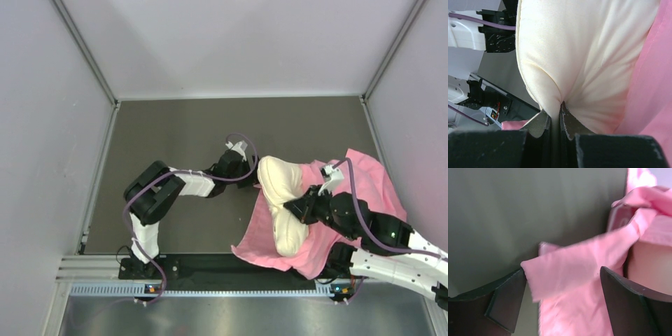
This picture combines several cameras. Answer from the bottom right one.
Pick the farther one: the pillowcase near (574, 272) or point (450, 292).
the pillowcase near (574, 272)
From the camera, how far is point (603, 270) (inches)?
5.3 inches
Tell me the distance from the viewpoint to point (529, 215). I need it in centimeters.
14.5 centimeters
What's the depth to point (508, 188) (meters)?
0.125 meters
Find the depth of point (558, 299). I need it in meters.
0.183 meters
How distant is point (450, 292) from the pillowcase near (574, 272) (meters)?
0.115 meters
